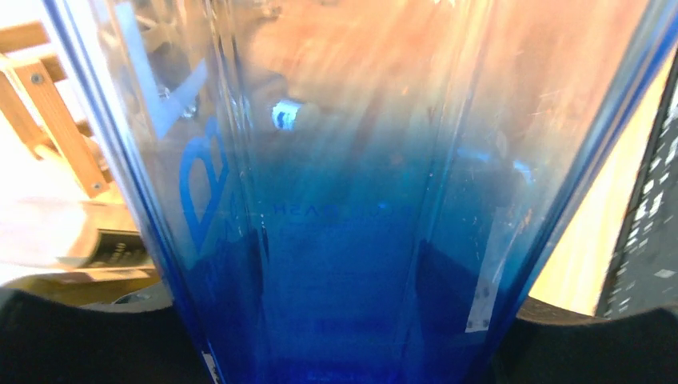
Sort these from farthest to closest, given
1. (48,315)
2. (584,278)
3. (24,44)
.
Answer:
(24,44) → (584,278) → (48,315)

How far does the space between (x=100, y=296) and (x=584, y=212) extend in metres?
0.455

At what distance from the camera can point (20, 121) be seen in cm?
35.7

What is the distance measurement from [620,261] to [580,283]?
3.6cm

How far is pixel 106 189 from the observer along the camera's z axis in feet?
1.099

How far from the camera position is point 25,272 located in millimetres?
353

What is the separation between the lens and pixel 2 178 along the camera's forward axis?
371mm

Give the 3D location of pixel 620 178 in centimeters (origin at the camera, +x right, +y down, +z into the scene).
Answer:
(24.0, -1.5, 29.6)

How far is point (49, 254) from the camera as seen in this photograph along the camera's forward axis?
364 millimetres

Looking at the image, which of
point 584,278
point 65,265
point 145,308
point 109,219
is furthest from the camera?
point 109,219

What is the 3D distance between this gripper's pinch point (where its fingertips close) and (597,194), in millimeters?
271

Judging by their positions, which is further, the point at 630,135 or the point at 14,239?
the point at 14,239

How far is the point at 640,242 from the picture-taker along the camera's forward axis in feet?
0.933

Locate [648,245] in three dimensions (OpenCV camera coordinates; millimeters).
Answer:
(251, 41, 282)

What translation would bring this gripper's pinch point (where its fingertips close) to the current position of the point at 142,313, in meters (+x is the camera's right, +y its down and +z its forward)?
(-0.032, 0.001, -0.094)

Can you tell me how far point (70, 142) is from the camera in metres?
0.295

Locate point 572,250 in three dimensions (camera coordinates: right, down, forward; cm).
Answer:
(20.1, 4.8, 30.2)

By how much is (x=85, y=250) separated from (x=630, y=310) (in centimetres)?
53.8

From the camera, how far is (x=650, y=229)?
0.283m

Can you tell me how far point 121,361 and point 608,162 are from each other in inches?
14.56

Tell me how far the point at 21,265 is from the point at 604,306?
554 mm

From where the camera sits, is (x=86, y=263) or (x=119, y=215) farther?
(x=119, y=215)

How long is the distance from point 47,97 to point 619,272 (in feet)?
1.606

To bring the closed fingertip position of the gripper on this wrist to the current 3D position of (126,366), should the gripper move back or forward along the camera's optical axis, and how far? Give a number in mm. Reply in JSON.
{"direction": "back", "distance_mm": 96}

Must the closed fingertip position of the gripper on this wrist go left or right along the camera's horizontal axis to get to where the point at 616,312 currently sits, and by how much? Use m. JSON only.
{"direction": "right", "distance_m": 0.226}

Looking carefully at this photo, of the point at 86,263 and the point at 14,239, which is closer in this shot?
the point at 14,239

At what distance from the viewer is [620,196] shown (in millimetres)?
295
